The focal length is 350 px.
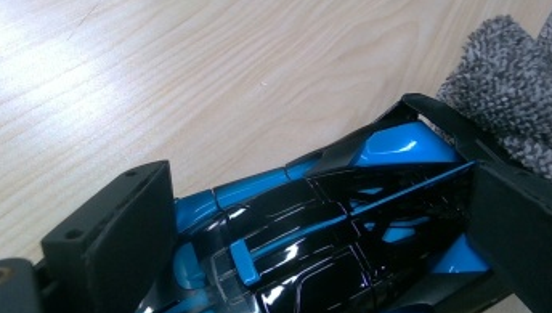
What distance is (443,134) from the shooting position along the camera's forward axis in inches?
4.66

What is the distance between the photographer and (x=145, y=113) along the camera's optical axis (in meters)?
0.17

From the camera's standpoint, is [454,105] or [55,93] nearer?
[454,105]

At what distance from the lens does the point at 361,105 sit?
0.17m

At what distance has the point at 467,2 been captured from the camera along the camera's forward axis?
24.3 centimetres

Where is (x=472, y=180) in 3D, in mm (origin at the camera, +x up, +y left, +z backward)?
(-6, -48, -84)

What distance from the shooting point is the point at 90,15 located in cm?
22.0

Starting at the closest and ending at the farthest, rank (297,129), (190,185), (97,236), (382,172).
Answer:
(97,236), (382,172), (190,185), (297,129)

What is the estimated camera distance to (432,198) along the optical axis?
0.301 ft

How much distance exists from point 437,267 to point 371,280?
0.02 metres

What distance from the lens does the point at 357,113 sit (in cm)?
16.9

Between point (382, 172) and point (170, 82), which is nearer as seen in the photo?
point (382, 172)

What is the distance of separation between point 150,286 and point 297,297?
34 mm

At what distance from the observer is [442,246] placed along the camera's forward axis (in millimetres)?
88

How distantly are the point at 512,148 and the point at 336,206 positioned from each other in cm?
6.3

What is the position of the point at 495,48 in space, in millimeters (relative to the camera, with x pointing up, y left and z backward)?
(35, -71, -110)

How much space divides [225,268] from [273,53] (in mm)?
144
